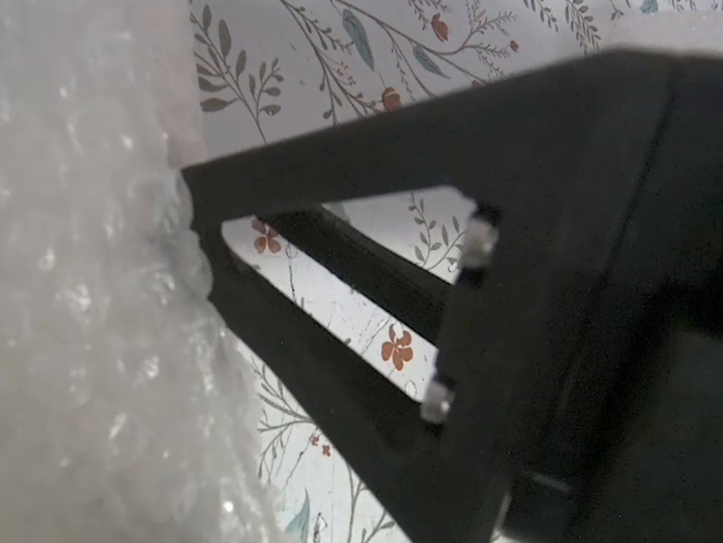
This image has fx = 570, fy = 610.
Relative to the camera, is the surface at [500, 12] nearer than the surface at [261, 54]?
No.
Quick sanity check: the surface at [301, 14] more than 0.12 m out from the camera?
Yes.
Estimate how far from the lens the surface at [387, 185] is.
About 0.09 m.
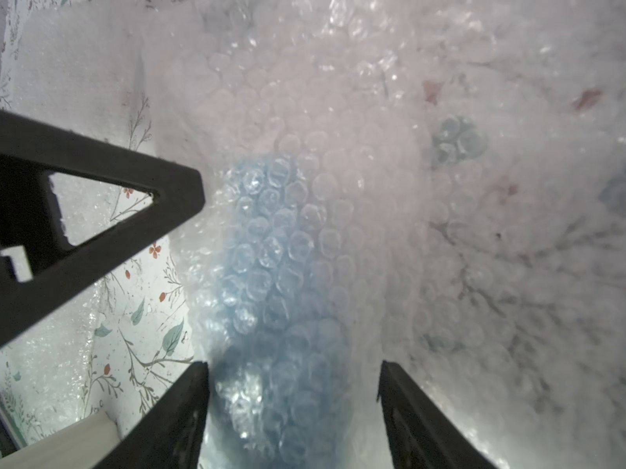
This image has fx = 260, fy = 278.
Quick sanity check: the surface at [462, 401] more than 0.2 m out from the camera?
No.
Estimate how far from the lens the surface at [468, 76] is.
About 0.12 m.
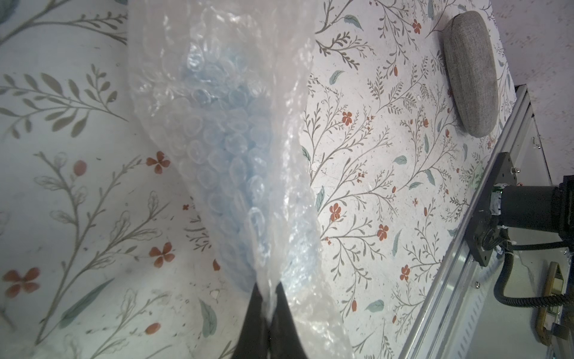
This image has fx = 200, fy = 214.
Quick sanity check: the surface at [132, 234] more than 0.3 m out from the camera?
No.
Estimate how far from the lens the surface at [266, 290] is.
About 0.08 m.
